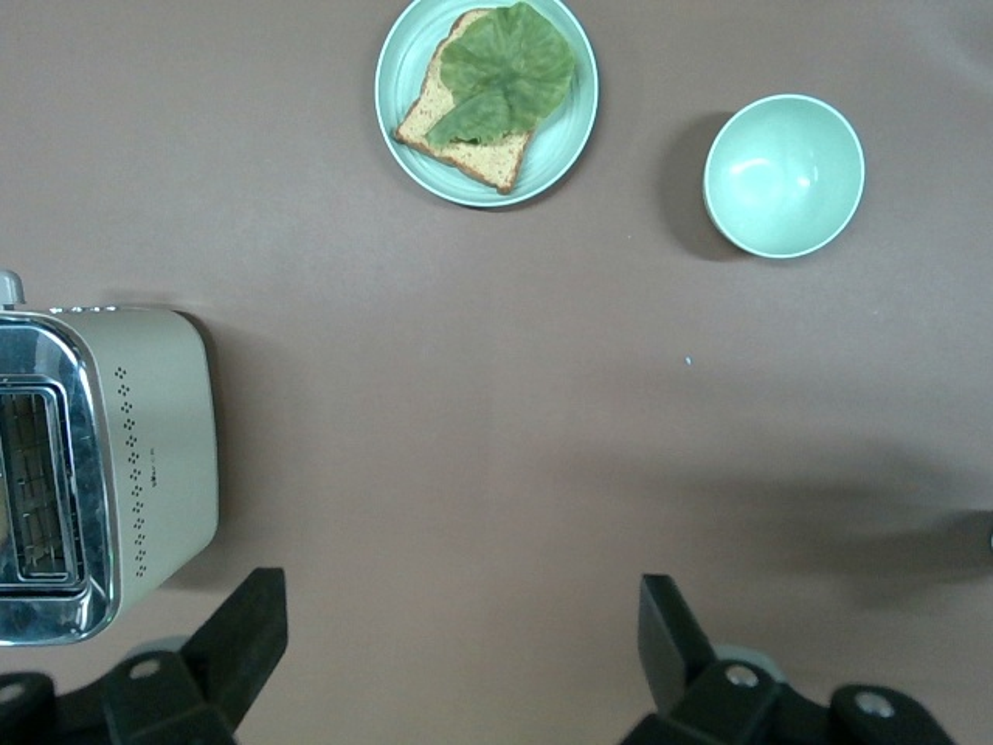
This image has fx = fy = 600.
Taking depth into account, the toaster seen at (149, 450) and the plate seen at (401, 93) are 38 cm apart.
In reality, the pale green bowl is 13 cm wide.
